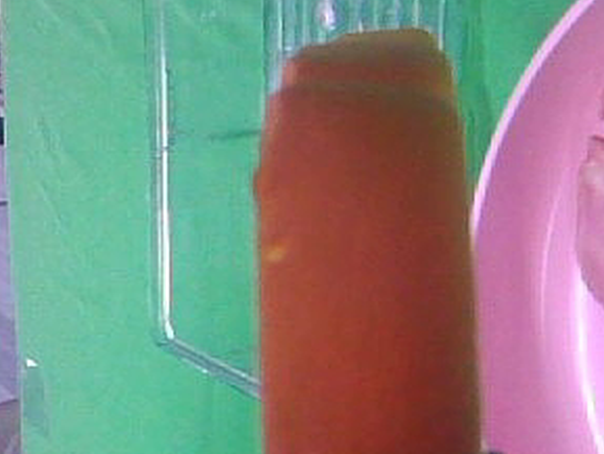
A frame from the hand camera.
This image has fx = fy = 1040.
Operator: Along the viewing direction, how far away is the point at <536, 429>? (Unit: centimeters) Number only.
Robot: 28.7
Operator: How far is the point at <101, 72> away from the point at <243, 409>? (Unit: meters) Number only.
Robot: 0.218
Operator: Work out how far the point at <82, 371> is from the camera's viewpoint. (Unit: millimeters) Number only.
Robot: 652
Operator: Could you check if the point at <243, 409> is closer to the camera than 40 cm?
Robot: no
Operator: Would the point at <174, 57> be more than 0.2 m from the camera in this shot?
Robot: yes
